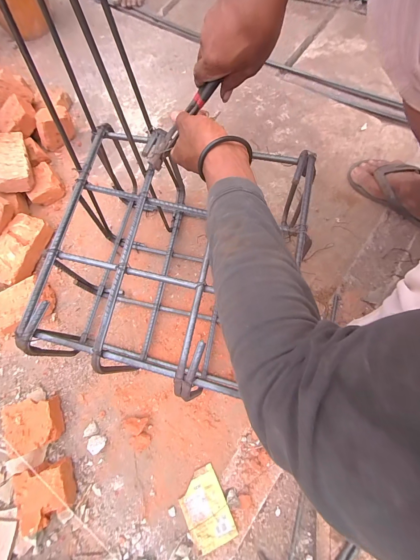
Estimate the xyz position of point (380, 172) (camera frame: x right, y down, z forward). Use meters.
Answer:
(0.367, -0.233, 0.565)

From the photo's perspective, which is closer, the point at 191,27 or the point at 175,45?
the point at 175,45

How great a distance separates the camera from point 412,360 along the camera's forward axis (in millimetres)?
113

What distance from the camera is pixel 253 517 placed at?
0.421m

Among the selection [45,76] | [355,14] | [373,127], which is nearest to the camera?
[373,127]

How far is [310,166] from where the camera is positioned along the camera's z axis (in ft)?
1.323

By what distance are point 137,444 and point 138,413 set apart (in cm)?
4.8

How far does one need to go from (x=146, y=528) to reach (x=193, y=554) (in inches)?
3.27

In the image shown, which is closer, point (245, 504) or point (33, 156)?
point (245, 504)

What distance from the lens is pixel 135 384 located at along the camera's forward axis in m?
0.505

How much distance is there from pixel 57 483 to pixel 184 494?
0.203 m

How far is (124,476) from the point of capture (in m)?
0.454

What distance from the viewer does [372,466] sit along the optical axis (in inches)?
4.29

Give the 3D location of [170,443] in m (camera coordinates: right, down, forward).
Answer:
(-0.071, 0.292, 0.470)

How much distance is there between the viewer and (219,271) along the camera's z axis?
0.754ft

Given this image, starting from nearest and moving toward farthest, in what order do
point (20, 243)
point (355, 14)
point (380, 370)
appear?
1. point (380, 370)
2. point (20, 243)
3. point (355, 14)

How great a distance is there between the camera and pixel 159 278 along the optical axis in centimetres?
36.5

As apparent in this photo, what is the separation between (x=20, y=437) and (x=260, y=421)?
1.588 feet

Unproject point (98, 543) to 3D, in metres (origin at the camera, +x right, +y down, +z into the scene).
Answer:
(-0.179, 0.426, 0.422)

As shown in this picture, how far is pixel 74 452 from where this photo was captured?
1.544 feet

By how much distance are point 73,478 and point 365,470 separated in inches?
20.44

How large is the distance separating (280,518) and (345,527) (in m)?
0.401

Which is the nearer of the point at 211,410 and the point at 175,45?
the point at 211,410
